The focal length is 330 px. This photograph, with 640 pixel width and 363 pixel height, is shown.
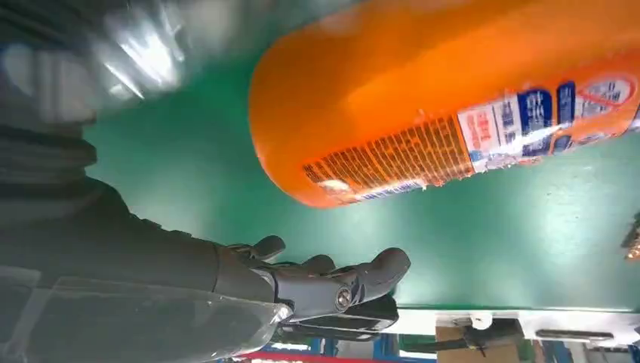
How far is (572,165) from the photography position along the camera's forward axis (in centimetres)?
23.6

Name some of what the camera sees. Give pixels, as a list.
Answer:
- bottle (453,97)

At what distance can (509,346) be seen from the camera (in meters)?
0.93

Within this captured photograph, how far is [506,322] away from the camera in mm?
819
